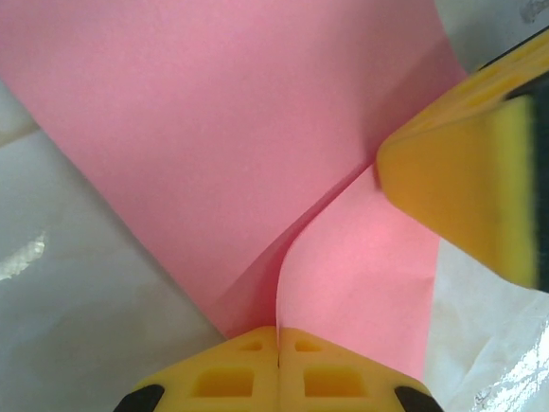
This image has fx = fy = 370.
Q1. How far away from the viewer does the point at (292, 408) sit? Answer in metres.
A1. Approx. 0.057 m.

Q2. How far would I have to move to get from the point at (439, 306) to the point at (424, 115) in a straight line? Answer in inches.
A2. Approx. 2.3 in.

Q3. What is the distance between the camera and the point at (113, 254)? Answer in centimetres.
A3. Approx. 7.9 cm.

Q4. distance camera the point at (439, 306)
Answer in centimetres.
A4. Approx. 11.3 cm.

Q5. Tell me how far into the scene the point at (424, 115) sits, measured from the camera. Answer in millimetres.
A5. Approx. 92 mm.

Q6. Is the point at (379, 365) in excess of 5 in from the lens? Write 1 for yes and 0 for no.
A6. 0

